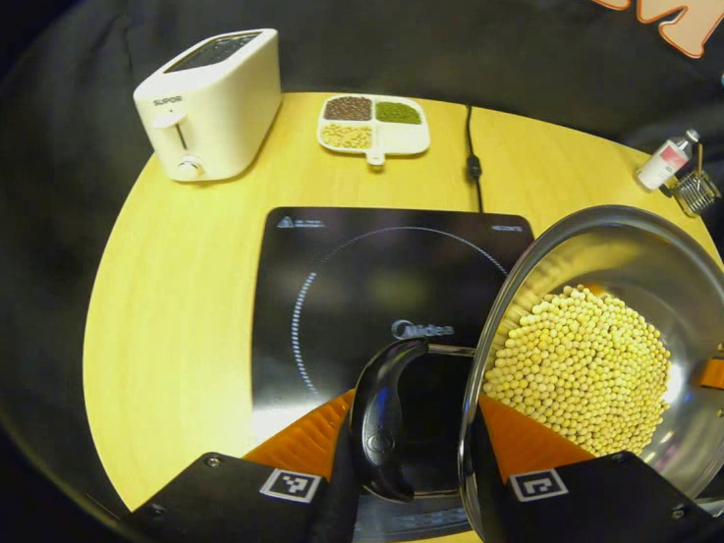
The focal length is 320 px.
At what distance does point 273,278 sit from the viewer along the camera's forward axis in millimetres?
253

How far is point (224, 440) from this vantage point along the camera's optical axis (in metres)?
0.22

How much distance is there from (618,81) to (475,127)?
12.26 inches

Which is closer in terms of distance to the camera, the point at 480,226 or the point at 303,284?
the point at 303,284

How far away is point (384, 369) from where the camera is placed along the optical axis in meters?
0.12

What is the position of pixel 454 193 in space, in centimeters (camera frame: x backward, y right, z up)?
(-37.1, 11.4, 11.1)

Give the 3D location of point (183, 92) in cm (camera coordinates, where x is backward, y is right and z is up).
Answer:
(-21.8, -18.3, 18.8)

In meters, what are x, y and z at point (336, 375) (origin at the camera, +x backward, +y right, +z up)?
(-0.219, -0.021, -0.086)

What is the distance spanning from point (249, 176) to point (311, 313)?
23.4 centimetres

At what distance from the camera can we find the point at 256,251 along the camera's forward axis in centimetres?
31.3

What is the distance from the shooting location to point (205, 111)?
0.806ft

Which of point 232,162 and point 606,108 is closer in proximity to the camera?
point 232,162

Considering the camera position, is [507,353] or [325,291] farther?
[325,291]

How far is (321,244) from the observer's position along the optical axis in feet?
0.88

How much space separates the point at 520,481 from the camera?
5.7 cm

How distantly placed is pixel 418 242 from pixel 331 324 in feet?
0.37

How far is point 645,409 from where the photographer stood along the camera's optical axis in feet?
0.44

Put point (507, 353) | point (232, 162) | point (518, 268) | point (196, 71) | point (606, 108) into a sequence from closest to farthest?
point (518, 268) → point (507, 353) → point (196, 71) → point (232, 162) → point (606, 108)

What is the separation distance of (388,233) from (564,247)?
0.16 metres

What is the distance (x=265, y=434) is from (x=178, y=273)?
206 mm

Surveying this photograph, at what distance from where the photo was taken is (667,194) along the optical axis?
17.58 inches

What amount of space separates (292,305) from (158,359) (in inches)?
6.53

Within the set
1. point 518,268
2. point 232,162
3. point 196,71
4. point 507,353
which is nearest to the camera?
point 518,268
